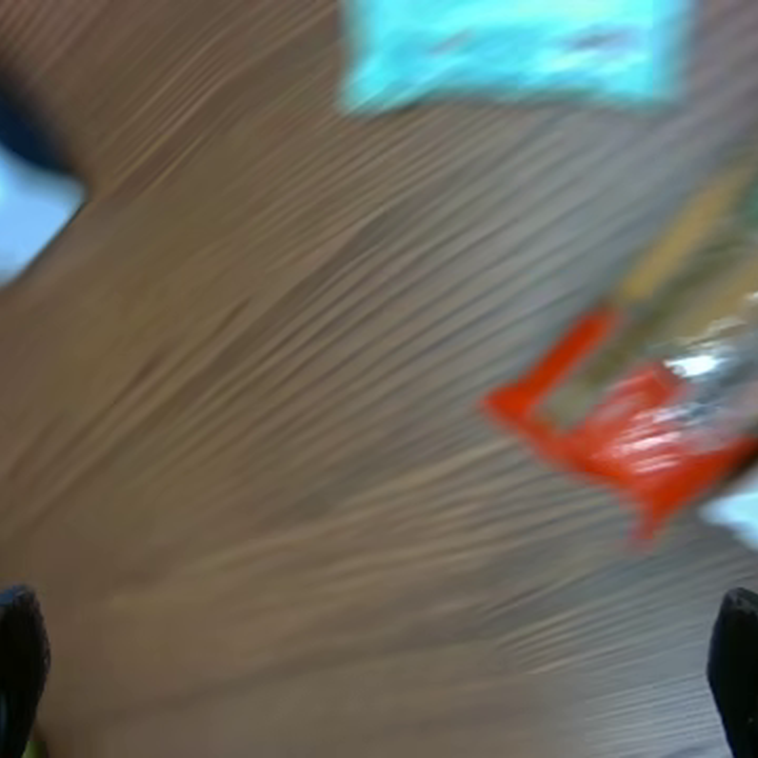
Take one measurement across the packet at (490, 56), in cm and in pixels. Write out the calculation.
True size ≈ 13.4 cm
Opposite edges: (352, 56), (681, 56)
Size in the image = 681 − 352 = 329 px
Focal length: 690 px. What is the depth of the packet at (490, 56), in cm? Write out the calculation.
Depth = focal length × true size ÷ size in the image = 690 × 13.4 ÷ 329 = 28.1 cm
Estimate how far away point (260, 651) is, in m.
0.403
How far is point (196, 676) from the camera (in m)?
0.427
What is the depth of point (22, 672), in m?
0.089
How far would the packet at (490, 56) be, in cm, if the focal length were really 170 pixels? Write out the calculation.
Depth = focal length × true size ÷ size in the image = 170 × 13.4 ÷ 329 = 6.9 cm
